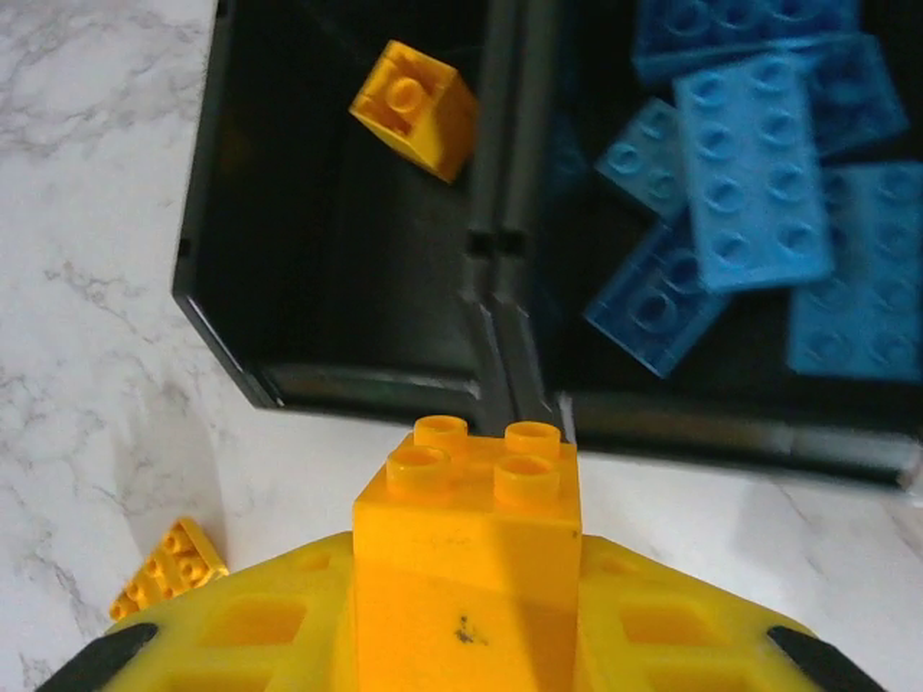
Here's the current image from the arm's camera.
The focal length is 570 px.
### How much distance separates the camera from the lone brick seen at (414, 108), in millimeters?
209

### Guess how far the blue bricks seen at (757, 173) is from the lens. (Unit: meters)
0.157

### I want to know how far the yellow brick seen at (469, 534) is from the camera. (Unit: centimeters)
7.0

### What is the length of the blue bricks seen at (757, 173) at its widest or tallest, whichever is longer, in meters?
0.065

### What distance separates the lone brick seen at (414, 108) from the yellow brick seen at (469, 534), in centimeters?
18.0

